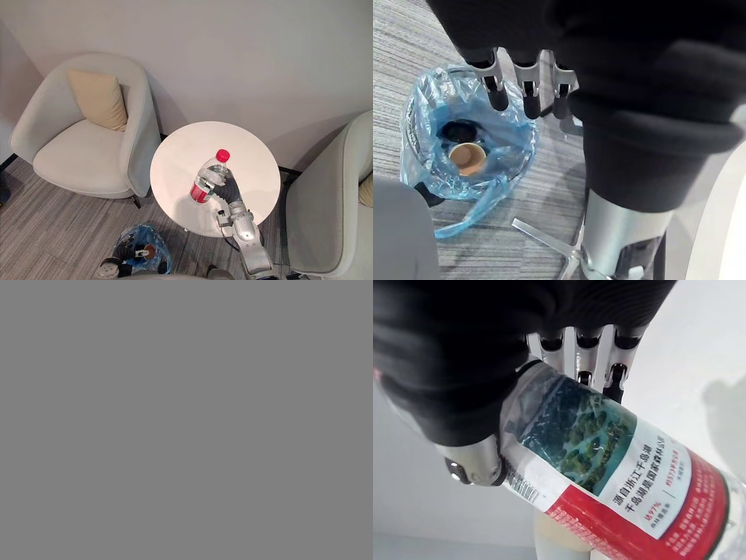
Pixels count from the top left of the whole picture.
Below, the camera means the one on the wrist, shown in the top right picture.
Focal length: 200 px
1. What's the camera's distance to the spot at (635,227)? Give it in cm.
6.0 cm
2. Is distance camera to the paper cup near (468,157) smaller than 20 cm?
nope
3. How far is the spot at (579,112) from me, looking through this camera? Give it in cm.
5.7 cm
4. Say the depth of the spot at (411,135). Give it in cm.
32.1 cm
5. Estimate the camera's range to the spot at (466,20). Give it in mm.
68 mm
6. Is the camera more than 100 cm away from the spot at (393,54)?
nope
